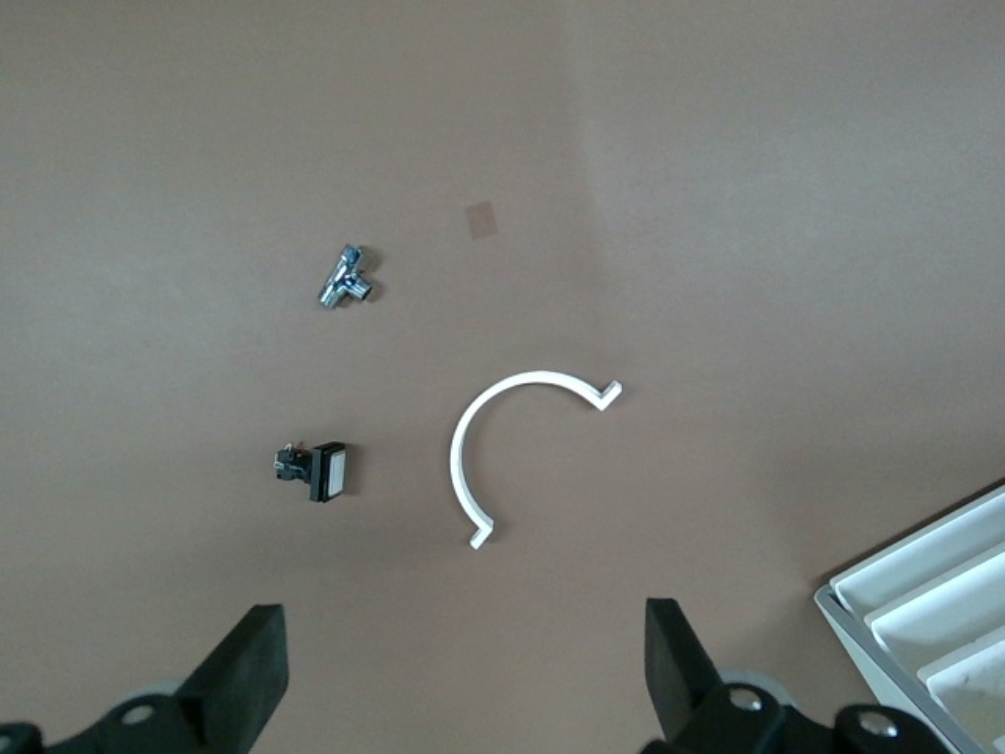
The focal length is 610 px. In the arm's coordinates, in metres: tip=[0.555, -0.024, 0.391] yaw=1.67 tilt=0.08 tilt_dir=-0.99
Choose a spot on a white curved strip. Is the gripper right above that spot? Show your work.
White curved strip: at (531, 377)
Spot straight below the gripper: (527, 397)
Gap right in the picture ≈ 0.005 m
Gap up in the picture ≈ 0.020 m
Picture right, in the arm's axes = (cos(yaw), sin(yaw)) = (cos(1.67), sin(1.67)) = (-0.099, 0.995)
Picture up, in the arm's axes = (-sin(yaw), cos(yaw)) = (-0.995, -0.099)
Move = gap right * picture right + gap up * picture up = 0.005 * (-0.099, 0.995) + 0.020 * (-0.995, -0.099) = (-0.020, 0.003) m
Goal = tip + move = (0.555, -0.024) + (-0.020, 0.003) = (0.535, -0.021) m
Distance to move = sqrt((-0.020)^2 + 0.003^2) = 0.02022 m
Lined up (within 0.02 m)? 0.02022 >= 0.02, so no
